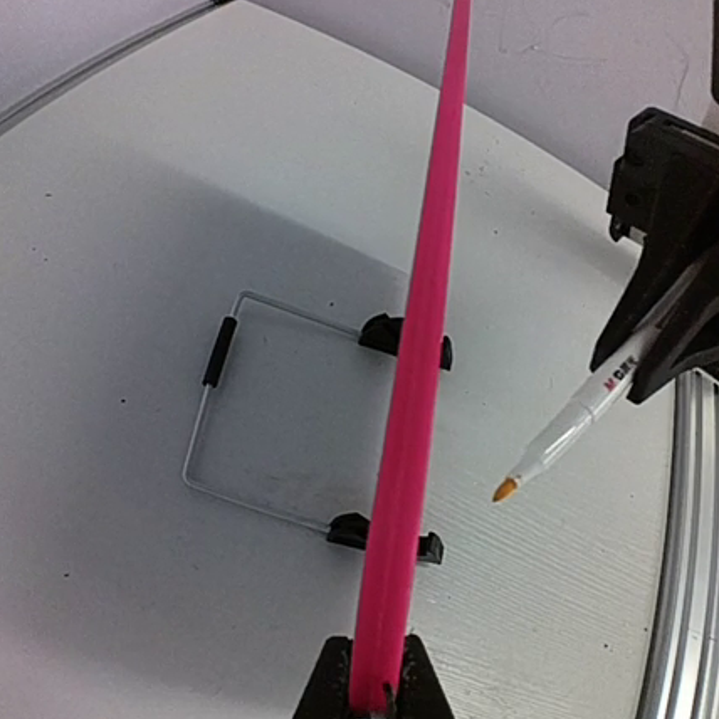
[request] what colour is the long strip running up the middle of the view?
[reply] it's a bright pinkish red.
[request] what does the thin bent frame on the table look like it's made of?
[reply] it looks like it's made of metal wire.
[request] Is the white marker at pixel (578, 417) at a distance of less than 43mm from the tips of the gripper fingers? (Y/N)
[reply] N
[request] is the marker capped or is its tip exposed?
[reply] its tip is exposed, with no cap on it.
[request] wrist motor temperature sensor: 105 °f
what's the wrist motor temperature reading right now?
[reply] 105 °f
